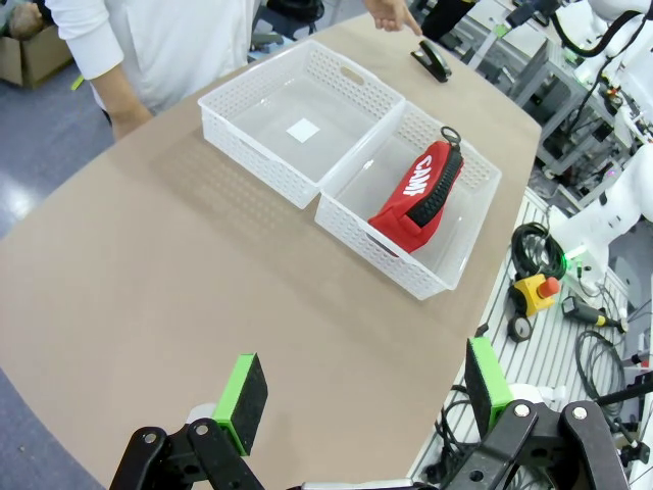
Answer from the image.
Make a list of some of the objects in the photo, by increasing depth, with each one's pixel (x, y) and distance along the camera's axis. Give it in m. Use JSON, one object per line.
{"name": "red pencil case", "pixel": [412, 214], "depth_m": 0.466}
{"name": "white plastic basket", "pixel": [364, 183], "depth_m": 0.582}
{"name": "white plastic basket", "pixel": [292, 119], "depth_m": 0.599}
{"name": "black cable coil", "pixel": [602, 345], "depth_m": 0.773}
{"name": "black stapler", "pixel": [428, 54], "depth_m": 0.814}
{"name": "black cable coil", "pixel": [534, 250], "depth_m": 0.828}

